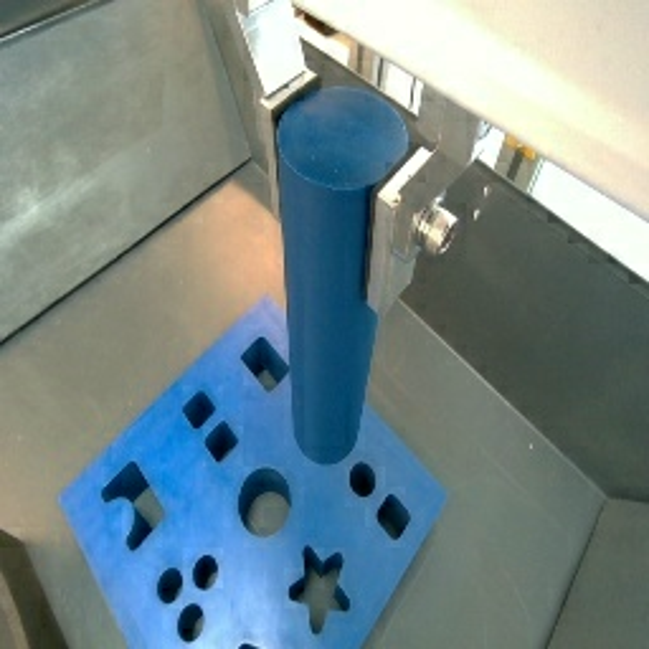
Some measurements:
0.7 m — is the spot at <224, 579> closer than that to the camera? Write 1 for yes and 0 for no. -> 1
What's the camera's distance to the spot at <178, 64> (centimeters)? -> 50.3 cm from the camera.
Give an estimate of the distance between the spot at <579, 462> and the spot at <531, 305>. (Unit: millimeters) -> Close to 135 mm.
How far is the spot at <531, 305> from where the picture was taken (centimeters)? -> It's 35.9 cm away.
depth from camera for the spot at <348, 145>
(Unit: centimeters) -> The camera is 11.9 cm from the spot at <348, 145>.
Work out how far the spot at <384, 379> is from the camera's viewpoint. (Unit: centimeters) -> About 43.3 cm.
